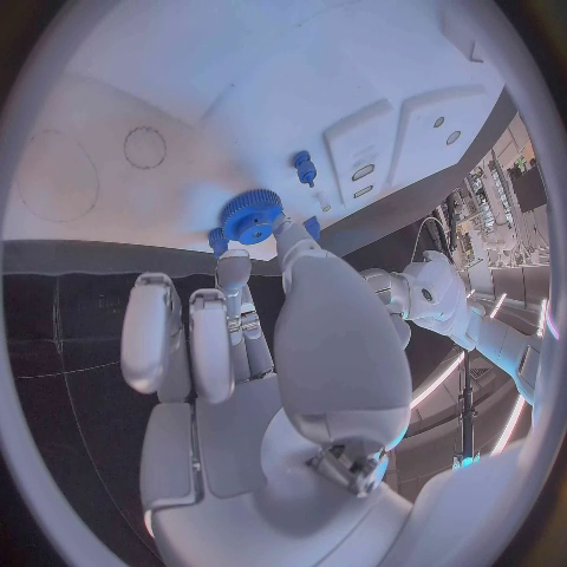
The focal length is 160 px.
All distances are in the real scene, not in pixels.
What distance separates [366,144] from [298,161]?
0.057m

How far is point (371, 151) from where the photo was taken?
0.339ft

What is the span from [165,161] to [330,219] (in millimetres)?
222

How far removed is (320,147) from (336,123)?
0.019 m

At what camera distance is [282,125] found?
3.03 inches

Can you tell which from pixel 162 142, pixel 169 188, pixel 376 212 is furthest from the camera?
pixel 376 212

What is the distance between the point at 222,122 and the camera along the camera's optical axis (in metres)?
0.063

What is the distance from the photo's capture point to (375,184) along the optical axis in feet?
0.498

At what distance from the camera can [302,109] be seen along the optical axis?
2.73 inches

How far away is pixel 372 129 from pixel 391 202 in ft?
0.694

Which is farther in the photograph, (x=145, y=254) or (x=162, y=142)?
(x=145, y=254)

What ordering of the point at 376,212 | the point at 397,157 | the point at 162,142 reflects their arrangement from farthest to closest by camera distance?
the point at 376,212 → the point at 397,157 → the point at 162,142

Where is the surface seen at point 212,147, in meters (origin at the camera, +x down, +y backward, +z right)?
(-0.063, -0.074, -0.038)

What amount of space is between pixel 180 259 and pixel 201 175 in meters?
0.123

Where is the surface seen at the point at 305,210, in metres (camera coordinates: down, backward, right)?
(-0.071, -0.186, 0.033)

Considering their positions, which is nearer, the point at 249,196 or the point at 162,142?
the point at 162,142

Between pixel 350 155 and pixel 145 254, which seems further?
pixel 145 254

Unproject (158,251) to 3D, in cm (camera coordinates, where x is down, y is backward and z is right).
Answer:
(-2.8, -14.2, -12.9)

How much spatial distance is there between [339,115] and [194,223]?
0.447ft

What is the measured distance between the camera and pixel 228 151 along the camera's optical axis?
0.082 m

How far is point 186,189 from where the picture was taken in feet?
0.305

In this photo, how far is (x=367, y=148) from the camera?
99 mm

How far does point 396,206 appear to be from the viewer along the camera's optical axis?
0.259 metres
